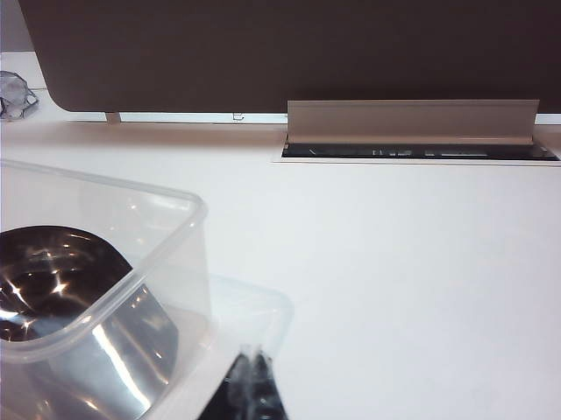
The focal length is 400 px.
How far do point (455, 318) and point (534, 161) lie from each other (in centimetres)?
32.2

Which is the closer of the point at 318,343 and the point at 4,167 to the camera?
the point at 318,343

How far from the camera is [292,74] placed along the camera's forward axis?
59.5cm

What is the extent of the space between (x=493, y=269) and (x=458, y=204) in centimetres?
10.9

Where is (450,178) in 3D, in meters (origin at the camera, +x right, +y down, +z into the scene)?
(0.198, -0.037, 0.485)

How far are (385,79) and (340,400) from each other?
46.7 centimetres

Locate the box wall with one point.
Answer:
(188, 237)

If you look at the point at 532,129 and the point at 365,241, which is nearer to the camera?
the point at 365,241

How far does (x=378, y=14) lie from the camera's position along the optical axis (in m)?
0.532

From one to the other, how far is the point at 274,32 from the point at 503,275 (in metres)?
0.428

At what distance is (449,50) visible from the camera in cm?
54.6

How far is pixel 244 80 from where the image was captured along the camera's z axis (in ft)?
2.002

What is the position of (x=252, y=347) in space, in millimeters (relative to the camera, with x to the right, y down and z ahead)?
(-24, 98, 282)

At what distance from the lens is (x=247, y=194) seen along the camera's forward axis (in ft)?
1.537

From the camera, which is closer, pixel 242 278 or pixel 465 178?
pixel 242 278

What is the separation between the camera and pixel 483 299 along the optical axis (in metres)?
0.314

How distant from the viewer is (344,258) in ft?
1.191

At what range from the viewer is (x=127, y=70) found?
0.625 metres
